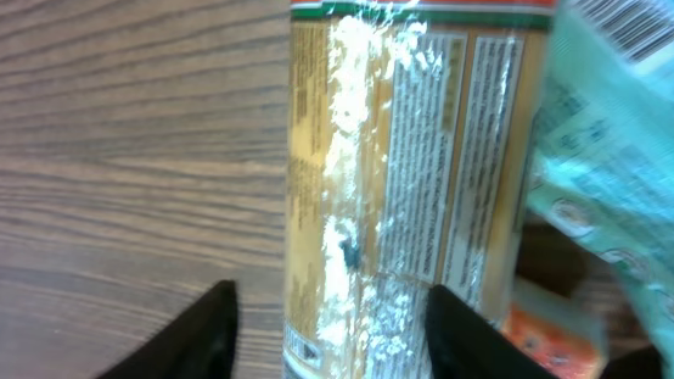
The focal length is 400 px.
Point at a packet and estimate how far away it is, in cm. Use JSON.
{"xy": [422, 15], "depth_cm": 9.7}
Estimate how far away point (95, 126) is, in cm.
19.9
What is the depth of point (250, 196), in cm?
18.3
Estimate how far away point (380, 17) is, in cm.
10.2
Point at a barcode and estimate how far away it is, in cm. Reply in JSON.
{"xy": [624, 7], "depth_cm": 10.3}
